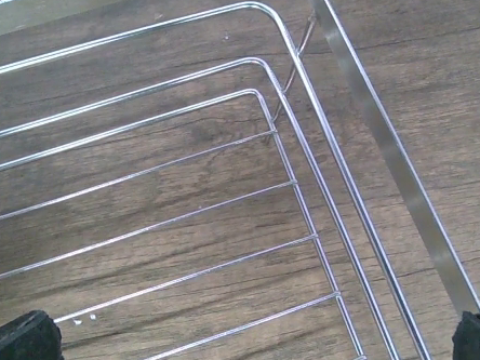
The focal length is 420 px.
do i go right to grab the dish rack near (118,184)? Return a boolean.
False
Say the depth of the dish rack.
Depth: 24.7 centimetres.
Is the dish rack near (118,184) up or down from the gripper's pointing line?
You'd move down.
